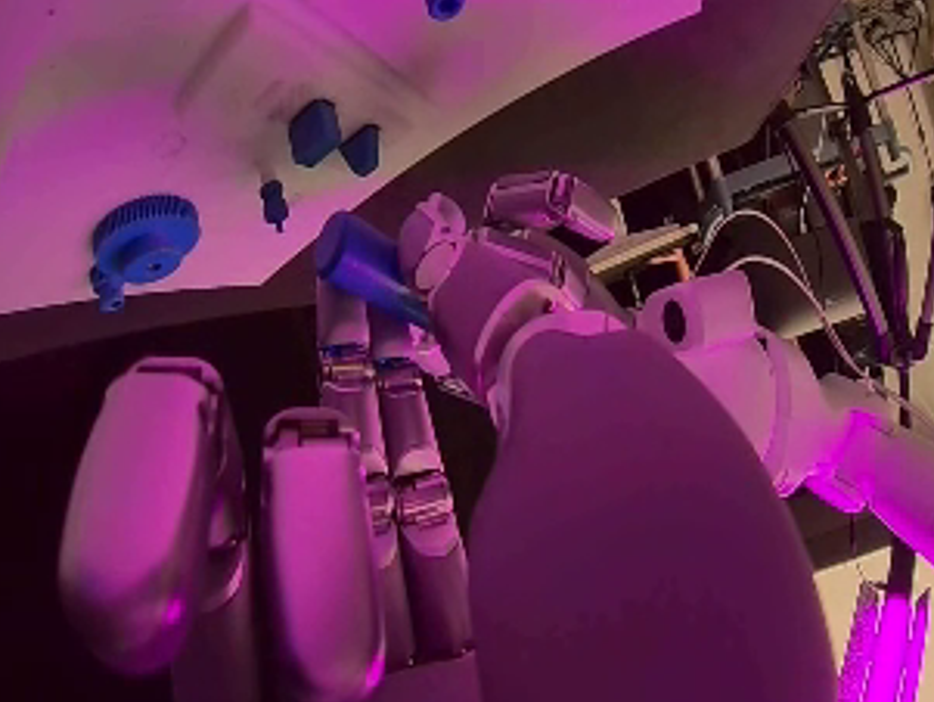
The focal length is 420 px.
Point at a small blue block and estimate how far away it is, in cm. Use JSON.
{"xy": [311, 132], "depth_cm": 16.4}
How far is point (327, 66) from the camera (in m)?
0.15
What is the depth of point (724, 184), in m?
1.05
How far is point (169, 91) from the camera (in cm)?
11.7
